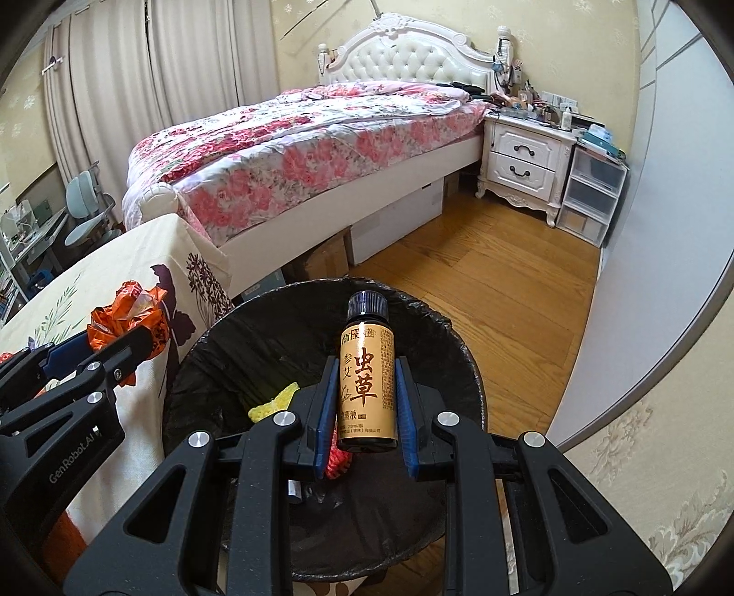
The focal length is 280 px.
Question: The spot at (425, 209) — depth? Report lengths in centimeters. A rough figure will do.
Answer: Roughly 137 cm.

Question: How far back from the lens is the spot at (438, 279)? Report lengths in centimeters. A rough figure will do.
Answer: Roughly 113 cm.

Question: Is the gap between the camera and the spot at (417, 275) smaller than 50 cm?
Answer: No.

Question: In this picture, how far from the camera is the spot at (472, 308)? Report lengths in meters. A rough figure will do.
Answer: Roughly 1.01 m.

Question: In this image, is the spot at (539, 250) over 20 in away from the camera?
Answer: Yes.

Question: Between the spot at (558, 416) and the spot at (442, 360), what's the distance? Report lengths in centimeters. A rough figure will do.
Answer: Roughly 65 cm.

